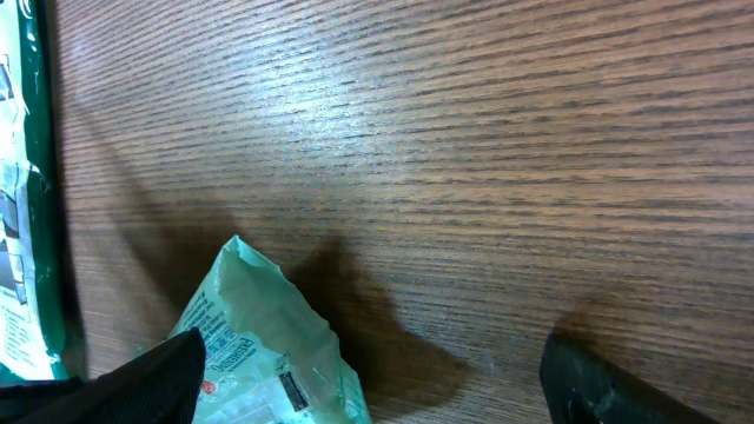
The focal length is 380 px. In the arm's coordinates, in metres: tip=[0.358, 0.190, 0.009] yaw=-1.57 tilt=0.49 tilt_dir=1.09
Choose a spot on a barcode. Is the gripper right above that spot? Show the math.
Barcode: at (297, 399)
Where the gripper would land: (403, 314)
Offset right in the picture: about -0.020 m
Offset up in the picture: about -0.018 m
Picture right, in the arm's axes = (cos(yaw), sin(yaw)) = (cos(-1.57), sin(-1.57)) = (0.001, -1.000)
Picture up, in the arm's axes = (-sin(yaw), cos(yaw)) = (1.000, 0.001)
Move = offset right * picture right + offset up * picture up = -0.020 * (0.001, -1.000) + (-0.018) * (1.000, 0.001) = (-0.018, 0.020) m
Target = tip + move = (0.358, 0.190) + (-0.018, 0.020) = (0.340, 0.210) m
Length of the move = sqrt((-0.018)^2 + 0.020^2) = 0.027 m
Lined up (within 0.02 m)? 0.027 >= 0.02, so no
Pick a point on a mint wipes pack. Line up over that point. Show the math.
Mint wipes pack: at (280, 381)
Where the gripper would land: (403, 314)
Offset right in the picture: about -0.025 m
Offset up in the picture: about -0.013 m
Picture right, in the arm's axes = (cos(yaw), sin(yaw)) = (cos(-1.57), sin(-1.57)) = (0.001, -1.000)
Picture up, in the arm's axes = (-sin(yaw), cos(yaw)) = (1.000, 0.001)
Move = offset right * picture right + offset up * picture up = -0.025 * (0.001, -1.000) + (-0.013) * (1.000, 0.001) = (-0.013, 0.025) m
Target = tip + move = (0.358, 0.190) + (-0.013, 0.025) = (0.345, 0.215) m
Length of the move = sqrt((-0.013)^2 + 0.025^2) = 0.028 m
Lined up already (within 0.02 m)? 0.028 >= 0.02, so no
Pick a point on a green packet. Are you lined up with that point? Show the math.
Green packet: at (32, 325)
Where the gripper would land: (403, 314)
Offset right in the picture: about -0.207 m
Offset up in the picture: about -0.049 m
Picture right, in the arm's axes = (cos(yaw), sin(yaw)) = (cos(-1.57), sin(-1.57)) = (0.001, -1.000)
Picture up, in the arm's axes = (-sin(yaw), cos(yaw)) = (1.000, 0.001)
Move = offset right * picture right + offset up * picture up = -0.207 * (0.001, -1.000) + (-0.049) * (1.000, 0.001) = (-0.049, 0.207) m
Target = tip + move = (0.358, 0.190) + (-0.049, 0.207) = (0.309, 0.397) m
Length of the move = sqrt((-0.049)^2 + 0.207^2) = 0.213 m
Lined up (within 0.02 m)? 0.213 >= 0.02, so no
